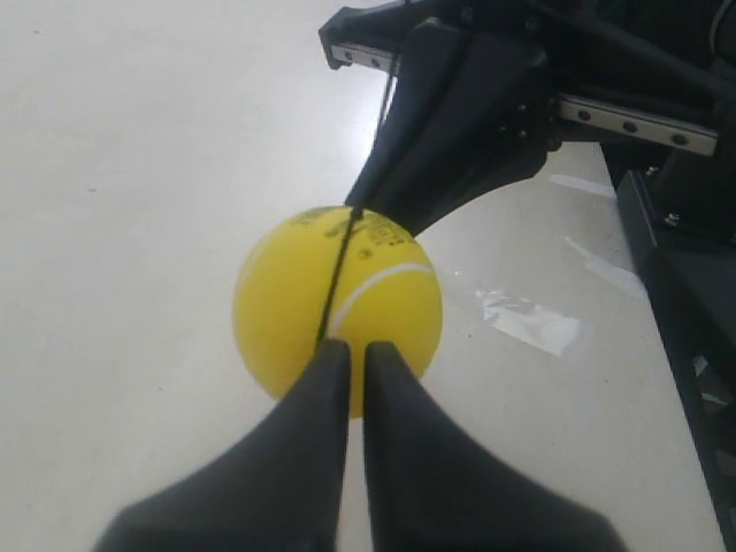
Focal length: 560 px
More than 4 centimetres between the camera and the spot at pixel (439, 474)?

Yes.

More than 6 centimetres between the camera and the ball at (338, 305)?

Yes.

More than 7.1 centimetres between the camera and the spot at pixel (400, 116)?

Yes.

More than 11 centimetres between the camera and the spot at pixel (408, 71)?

Yes.

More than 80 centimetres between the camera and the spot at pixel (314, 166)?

No.

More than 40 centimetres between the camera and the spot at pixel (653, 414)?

No.

